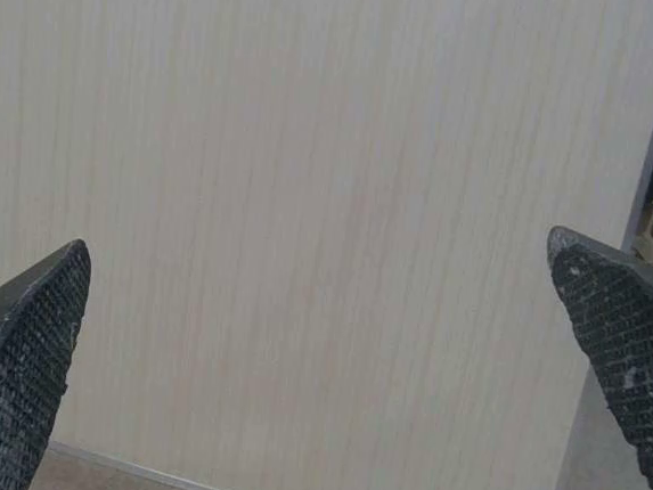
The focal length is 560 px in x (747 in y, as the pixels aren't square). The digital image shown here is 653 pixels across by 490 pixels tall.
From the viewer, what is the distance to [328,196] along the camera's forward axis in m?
0.593

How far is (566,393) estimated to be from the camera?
64.1 centimetres

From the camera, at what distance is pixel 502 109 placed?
0.560 meters

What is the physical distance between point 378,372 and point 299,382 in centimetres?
9.3

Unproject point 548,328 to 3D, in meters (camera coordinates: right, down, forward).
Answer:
(0.238, 0.067, 0.622)

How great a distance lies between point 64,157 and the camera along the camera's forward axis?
1.980 ft

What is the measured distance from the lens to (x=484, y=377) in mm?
638

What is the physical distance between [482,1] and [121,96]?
0.375 m

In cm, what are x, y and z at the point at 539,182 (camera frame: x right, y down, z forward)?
(21.3, -4.7, 57.8)

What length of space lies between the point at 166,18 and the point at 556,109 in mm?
395

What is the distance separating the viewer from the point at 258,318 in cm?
63.4

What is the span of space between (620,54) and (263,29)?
1.113 feet

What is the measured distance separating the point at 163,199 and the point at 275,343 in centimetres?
17.8

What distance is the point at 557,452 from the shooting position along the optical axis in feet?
2.168

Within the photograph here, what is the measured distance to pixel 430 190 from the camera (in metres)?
0.586

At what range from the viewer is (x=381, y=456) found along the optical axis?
26.29 inches

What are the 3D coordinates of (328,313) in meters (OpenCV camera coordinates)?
(0.001, 0.058, 0.628)

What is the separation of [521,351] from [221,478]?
1.226ft
